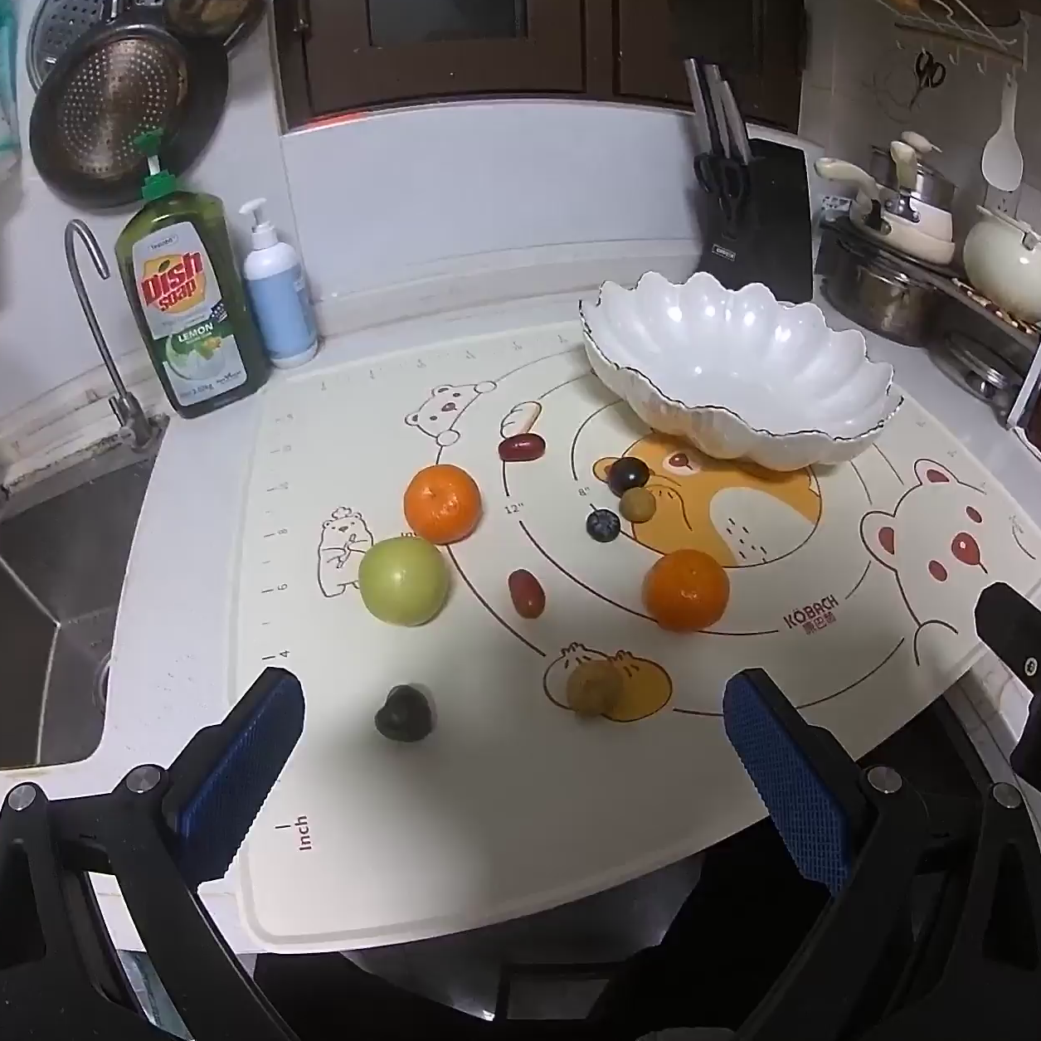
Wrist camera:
would the green apple at pixel [401, 575] be more than 2 centimetres across
Yes
Find the depth of the dark round fruit at pixel [604, 526].
Roughly 31.1 centimetres
Find the distance between the dish soap bottle at pixel [176, 256] and the camera.
Roughly 33.2 centimetres
